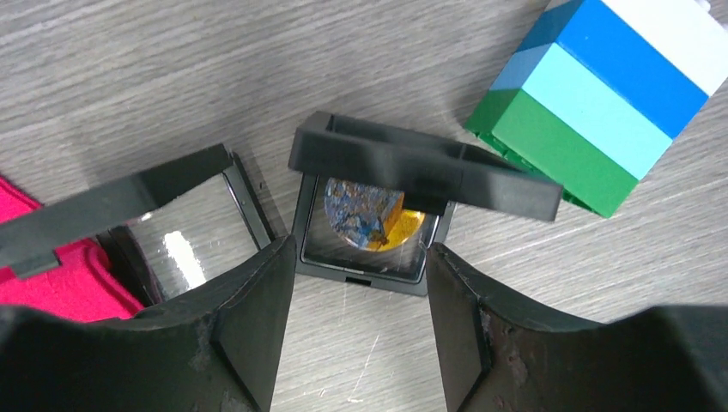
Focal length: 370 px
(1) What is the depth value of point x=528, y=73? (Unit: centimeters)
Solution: Roughly 13.5 centimeters
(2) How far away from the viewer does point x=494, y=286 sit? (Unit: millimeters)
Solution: Roughly 96 millimeters
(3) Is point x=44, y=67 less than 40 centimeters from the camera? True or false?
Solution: True
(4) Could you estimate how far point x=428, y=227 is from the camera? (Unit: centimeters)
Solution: Roughly 17.2 centimeters
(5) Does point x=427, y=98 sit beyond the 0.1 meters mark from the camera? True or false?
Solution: True
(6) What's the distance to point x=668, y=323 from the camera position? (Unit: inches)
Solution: Roughly 1.4 inches
